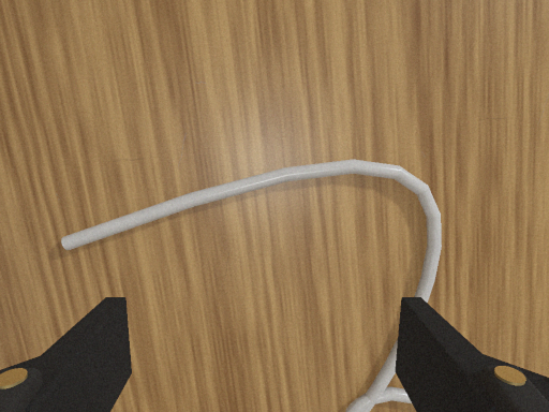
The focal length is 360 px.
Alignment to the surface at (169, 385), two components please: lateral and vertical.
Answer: Left 4.7 centimeters, then down 6.7 centimeters.
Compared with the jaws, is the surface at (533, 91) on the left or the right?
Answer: Right.
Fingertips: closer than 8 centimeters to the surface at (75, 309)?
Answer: Nope.
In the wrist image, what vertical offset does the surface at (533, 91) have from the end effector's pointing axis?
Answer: Up 7.2 centimeters.
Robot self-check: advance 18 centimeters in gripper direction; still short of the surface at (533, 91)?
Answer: Nope.
